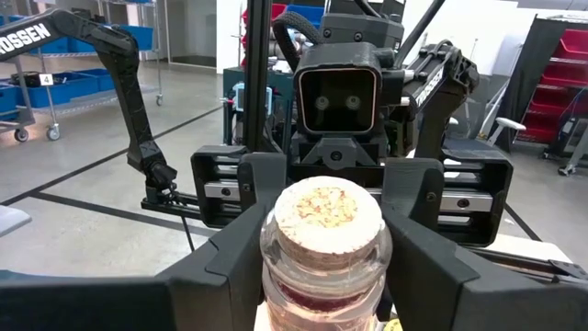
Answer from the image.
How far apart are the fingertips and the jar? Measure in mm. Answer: 34
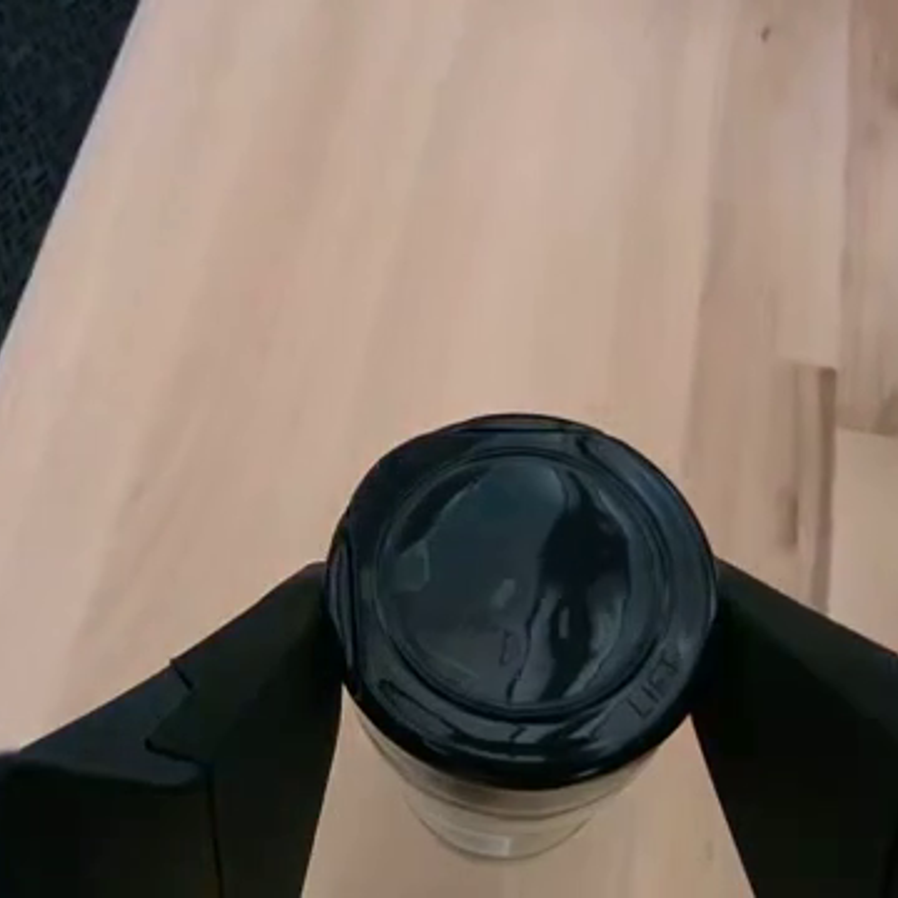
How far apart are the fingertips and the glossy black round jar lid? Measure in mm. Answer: 22
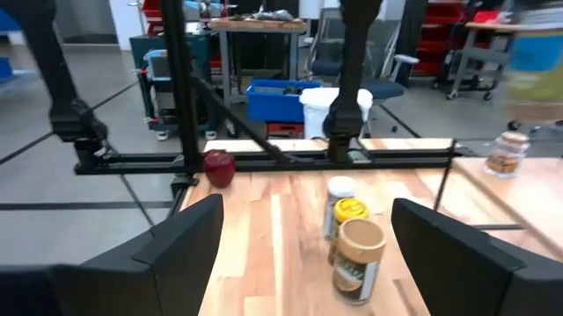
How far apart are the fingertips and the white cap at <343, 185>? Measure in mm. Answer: 373
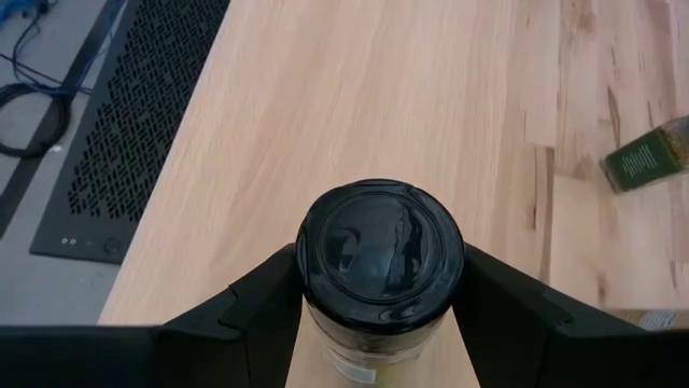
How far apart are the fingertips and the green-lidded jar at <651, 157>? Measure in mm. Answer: 337
